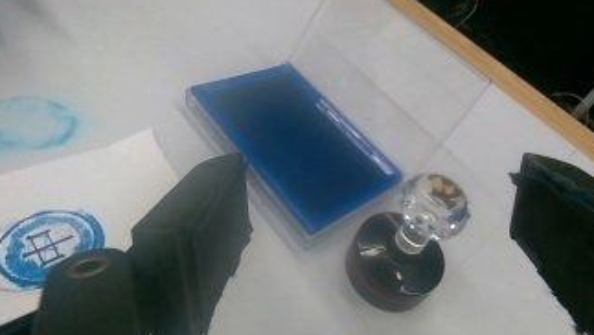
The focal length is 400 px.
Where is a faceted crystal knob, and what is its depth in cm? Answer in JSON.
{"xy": [434, 203], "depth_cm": 18.2}
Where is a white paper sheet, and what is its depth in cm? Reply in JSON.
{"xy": [61, 208], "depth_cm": 20.2}
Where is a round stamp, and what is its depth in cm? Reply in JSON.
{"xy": [56, 234], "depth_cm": 19.3}
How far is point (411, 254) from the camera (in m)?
0.210
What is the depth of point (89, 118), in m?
0.245
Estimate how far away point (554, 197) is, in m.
0.084
